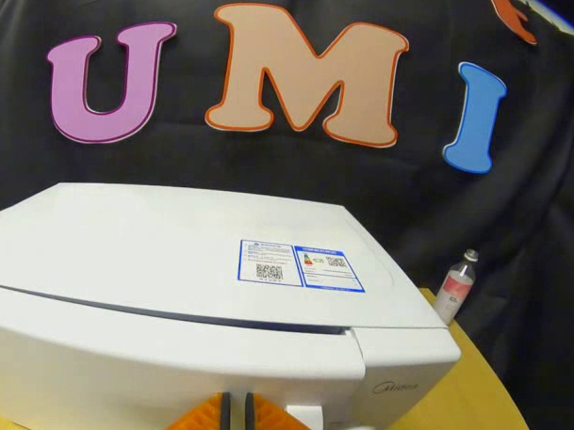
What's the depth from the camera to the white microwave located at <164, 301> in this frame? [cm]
13.8 cm
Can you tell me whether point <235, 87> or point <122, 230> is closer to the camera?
point <122, 230>
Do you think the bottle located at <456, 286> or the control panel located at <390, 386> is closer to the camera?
the control panel
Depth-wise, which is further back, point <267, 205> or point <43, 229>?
point <267, 205>
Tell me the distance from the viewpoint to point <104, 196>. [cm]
28.0 cm
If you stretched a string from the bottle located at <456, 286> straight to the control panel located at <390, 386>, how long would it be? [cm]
44.0 cm
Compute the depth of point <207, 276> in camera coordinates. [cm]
16.8 cm
